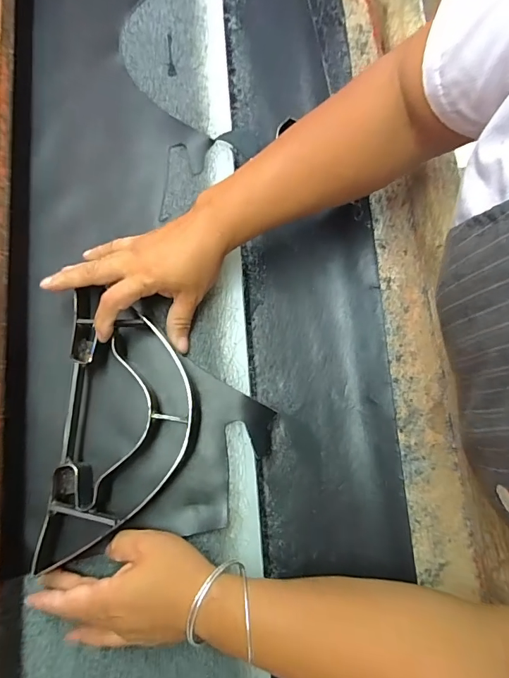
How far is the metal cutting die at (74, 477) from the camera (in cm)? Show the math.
Edge pixels: (93, 285), (47, 572)
True size ~ 26.5 cm
Size in pixels = sqrt((93 - 47)**2 + (572 - 285)**2) = 291 px
Focal length ~ 420 px
Distance from the camera = focal length * true size / size in pixels = 420 * 26.5 / 291 = 38.2 cm
